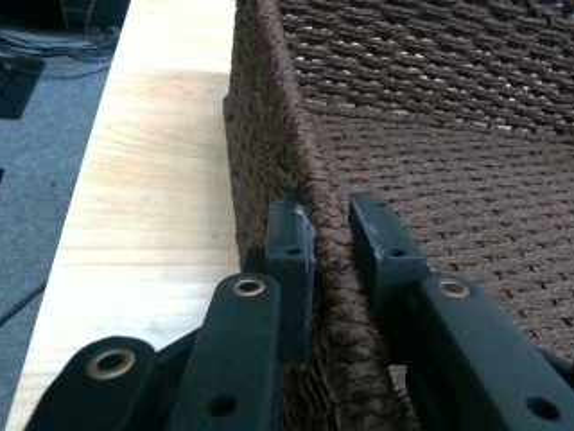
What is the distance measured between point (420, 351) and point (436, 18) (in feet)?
0.874

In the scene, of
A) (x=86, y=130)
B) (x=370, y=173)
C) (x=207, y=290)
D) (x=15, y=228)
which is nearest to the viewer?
(x=207, y=290)

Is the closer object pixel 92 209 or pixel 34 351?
pixel 34 351

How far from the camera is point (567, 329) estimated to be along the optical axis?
22.4 cm

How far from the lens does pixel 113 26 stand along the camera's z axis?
1393 millimetres

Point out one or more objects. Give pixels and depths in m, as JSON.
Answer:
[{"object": "wicker basket", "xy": [487, 223], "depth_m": 0.268}]

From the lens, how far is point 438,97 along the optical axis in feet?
1.037

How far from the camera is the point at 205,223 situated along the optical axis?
231 millimetres

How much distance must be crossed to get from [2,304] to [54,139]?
49.9 cm

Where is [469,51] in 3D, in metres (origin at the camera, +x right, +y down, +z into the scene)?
(0.136, -0.122, 0.287)

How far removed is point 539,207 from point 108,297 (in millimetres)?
299

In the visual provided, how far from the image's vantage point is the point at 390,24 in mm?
265

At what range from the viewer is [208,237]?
0.225 metres

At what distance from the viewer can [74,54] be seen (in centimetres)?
130.3

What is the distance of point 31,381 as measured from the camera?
16.1 cm

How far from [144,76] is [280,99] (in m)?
0.216

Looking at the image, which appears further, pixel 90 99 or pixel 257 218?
pixel 90 99

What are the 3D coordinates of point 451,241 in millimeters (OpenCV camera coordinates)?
(106, 17, 250)
